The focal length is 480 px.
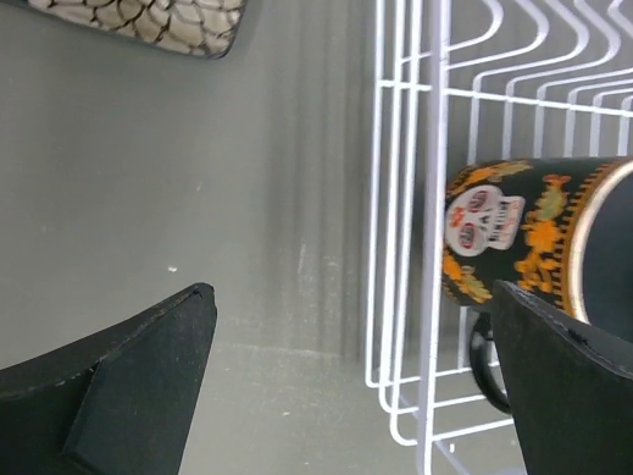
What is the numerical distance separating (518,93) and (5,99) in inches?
12.80

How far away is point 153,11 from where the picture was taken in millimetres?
248

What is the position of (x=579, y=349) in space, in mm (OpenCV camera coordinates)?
(50, 21, 88)

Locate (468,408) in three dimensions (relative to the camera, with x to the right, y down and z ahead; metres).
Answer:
(0.118, 0.132, 0.362)

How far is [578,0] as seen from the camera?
0.357 m

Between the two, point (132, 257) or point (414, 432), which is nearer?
point (132, 257)

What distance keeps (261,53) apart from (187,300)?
20.0cm

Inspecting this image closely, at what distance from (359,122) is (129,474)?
0.828 ft

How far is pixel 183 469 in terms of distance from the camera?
0.293m

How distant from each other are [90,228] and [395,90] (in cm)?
20.3

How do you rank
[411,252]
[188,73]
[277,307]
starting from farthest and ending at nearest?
[411,252]
[277,307]
[188,73]

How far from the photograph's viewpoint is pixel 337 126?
304 millimetres

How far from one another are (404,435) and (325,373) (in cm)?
8.3

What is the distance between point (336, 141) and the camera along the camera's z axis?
30.5 cm

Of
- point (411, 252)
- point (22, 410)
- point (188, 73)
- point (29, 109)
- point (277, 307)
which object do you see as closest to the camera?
point (22, 410)

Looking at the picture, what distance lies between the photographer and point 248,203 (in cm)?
29.0

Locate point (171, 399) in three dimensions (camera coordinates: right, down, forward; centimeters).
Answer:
(-3.5, 3.9, 11.8)

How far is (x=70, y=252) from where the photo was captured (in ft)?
0.858

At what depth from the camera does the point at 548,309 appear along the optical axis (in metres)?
0.114

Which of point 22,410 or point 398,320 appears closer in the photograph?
point 22,410

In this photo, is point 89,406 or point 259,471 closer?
point 89,406

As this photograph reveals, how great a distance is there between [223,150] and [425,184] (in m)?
0.137

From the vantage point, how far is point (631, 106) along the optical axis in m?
0.389
